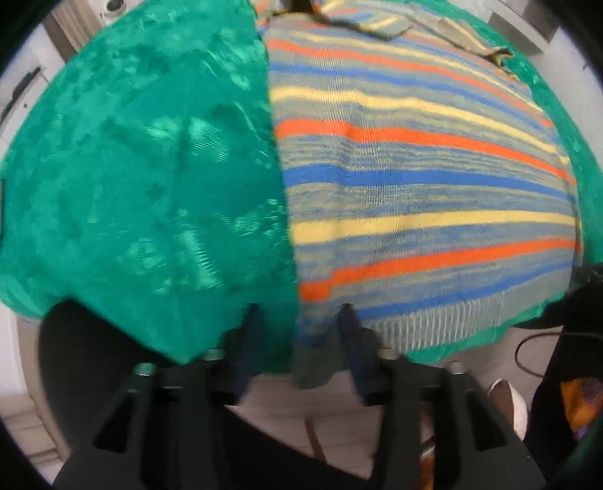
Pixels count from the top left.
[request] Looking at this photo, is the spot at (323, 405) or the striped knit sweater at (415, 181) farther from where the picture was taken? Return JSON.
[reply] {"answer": "spot at (323, 405)"}
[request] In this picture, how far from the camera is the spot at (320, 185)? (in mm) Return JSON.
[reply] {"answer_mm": 119}
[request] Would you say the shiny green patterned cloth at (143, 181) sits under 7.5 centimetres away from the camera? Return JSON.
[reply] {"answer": false}
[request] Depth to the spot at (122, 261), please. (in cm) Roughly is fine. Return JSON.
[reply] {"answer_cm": 11}
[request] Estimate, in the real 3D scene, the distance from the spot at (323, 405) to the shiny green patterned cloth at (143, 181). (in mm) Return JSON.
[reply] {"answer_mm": 797}
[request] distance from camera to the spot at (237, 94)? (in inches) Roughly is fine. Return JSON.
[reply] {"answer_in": 5}
